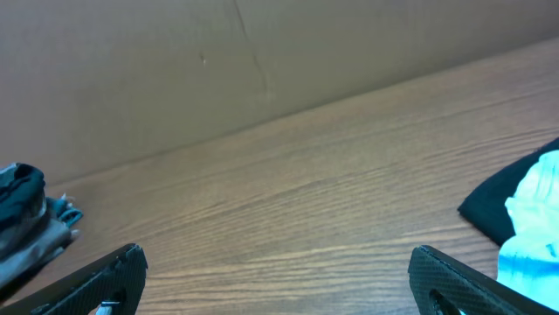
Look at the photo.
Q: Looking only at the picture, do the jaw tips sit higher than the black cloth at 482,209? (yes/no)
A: No.
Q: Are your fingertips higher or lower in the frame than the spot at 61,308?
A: The fingertips are higher in the frame.
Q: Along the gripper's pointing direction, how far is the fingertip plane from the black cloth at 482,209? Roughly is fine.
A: Around 0.15 m to go.
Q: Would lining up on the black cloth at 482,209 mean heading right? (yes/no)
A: yes
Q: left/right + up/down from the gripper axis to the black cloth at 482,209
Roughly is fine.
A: Shift 0.19 m to the right and 0.08 m down.
